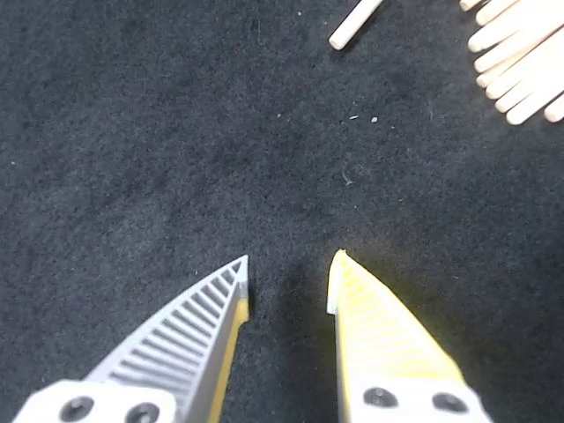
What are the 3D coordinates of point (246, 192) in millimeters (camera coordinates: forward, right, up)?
(146, -10, 5)

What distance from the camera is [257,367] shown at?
139 millimetres

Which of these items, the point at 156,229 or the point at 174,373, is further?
the point at 156,229

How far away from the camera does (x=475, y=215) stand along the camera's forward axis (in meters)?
0.134

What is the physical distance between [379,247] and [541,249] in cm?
5.1

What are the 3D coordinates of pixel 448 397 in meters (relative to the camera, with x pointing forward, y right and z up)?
(0.070, 0.031, -0.034)

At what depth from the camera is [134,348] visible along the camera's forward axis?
8.6cm

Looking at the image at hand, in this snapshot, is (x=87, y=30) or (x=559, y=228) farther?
(x=87, y=30)

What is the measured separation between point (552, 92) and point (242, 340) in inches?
5.21

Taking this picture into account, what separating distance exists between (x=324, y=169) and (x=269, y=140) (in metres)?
0.023

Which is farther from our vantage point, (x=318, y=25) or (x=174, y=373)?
(x=318, y=25)

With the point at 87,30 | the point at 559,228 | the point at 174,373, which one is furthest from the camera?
the point at 87,30

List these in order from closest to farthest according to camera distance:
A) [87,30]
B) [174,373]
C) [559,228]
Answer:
[174,373] → [559,228] → [87,30]

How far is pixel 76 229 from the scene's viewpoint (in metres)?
0.154

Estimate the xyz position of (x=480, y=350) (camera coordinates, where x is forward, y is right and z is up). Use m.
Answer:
(0.129, 0.067, -0.046)

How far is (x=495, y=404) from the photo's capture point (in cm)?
12.7

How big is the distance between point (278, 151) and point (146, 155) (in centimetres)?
5.1

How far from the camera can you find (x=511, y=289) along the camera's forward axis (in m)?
0.130

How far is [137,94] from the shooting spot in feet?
0.516

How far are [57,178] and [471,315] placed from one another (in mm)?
158

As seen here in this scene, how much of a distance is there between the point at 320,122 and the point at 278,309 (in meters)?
0.068

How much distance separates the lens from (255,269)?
0.468ft

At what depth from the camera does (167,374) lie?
0.080m
